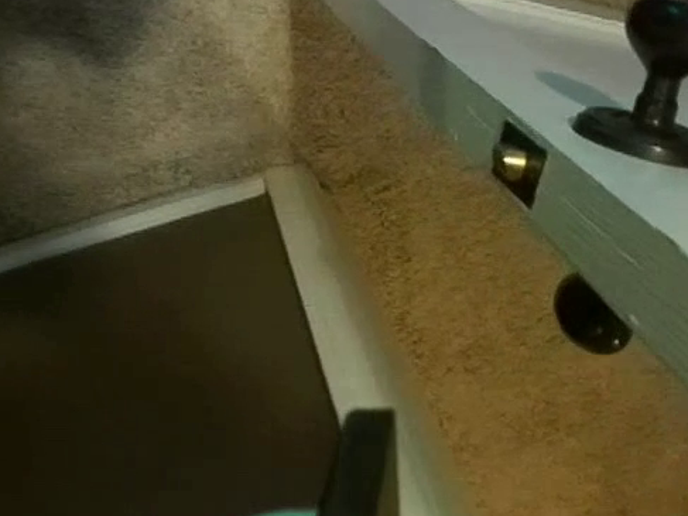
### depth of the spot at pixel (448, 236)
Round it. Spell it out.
one hundred fifty centimetres

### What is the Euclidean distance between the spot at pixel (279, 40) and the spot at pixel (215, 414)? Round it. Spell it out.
sixty-three centimetres

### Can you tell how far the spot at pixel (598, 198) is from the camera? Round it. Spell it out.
thirty-nine centimetres

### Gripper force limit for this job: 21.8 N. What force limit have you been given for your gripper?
The gripper force limit is 21.8 N.

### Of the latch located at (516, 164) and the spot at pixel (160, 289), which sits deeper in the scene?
the spot at pixel (160, 289)

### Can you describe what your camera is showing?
A pale door with dark knobs and a brass-coloured latch in its edge stands open over tan carpet, beside white trim and a dark brown panel.

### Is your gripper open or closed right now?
Can't tell from this view.

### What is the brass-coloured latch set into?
The latch is set into the edge of the pale door.

